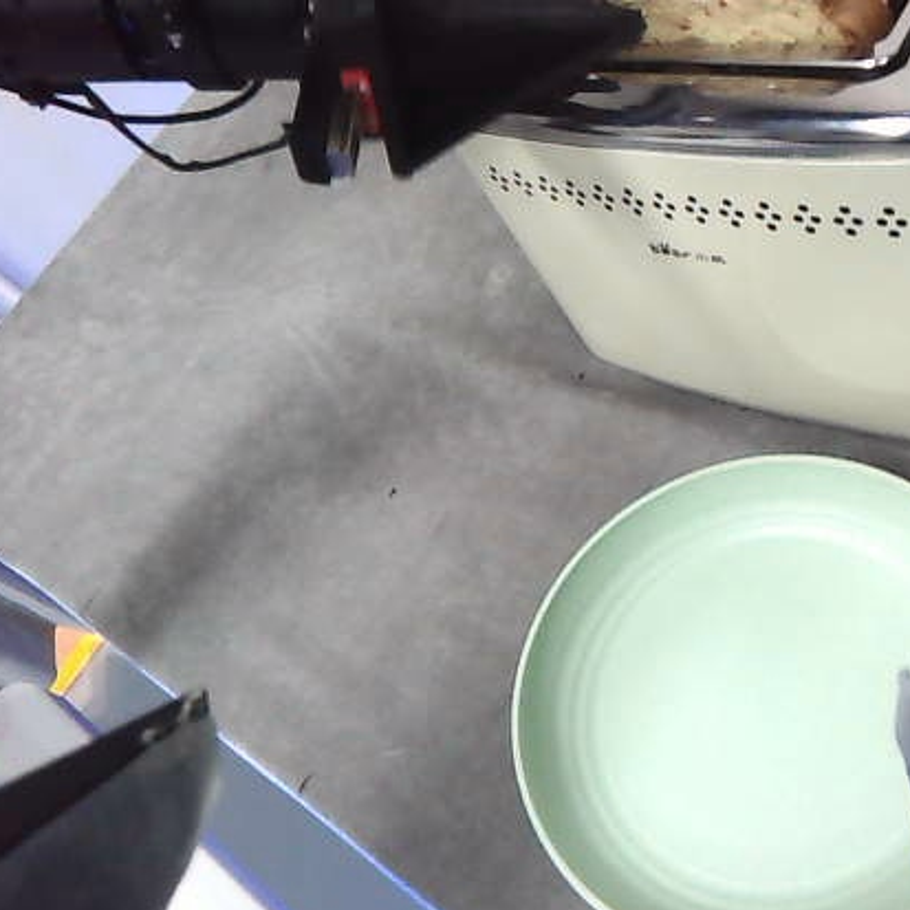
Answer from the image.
<question>Side of the toaster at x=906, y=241 with respect to the end effector: left or right?</question>
<answer>right</answer>
<question>what's the forward distance to the toaster from the fingertips along the gripper's axis</question>
<answer>19.7 cm</answer>
<question>Which ways, and how much each, should the gripper shift so its fingertips land on the plate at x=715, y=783?</question>
<answer>right by 5.7 cm; down by 16.0 cm; forward by 20.7 cm</answer>
